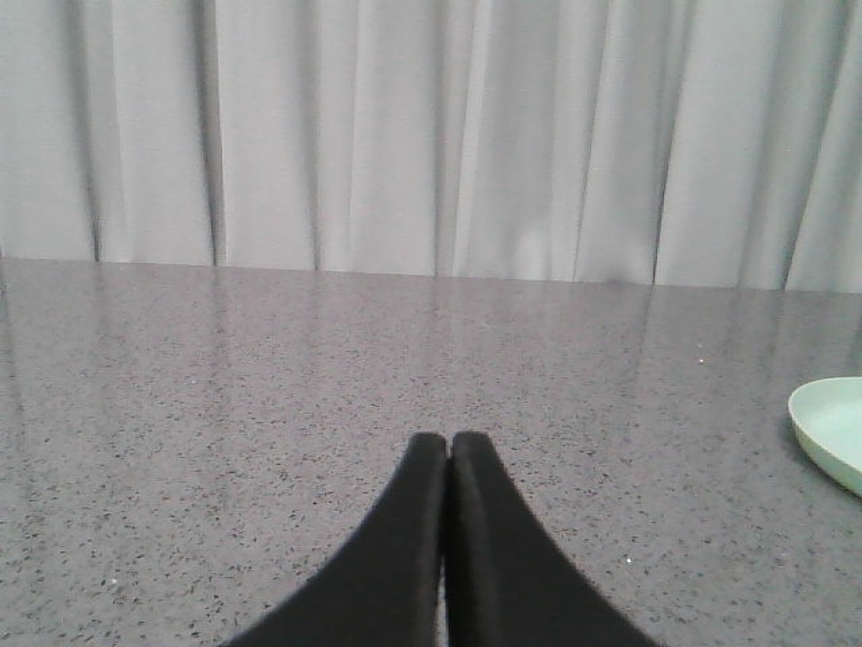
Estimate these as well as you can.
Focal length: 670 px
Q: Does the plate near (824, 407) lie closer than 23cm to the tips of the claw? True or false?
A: False
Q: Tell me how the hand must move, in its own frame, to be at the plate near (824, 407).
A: Right: 27.8cm / down: 16.6cm / forward: 28.5cm
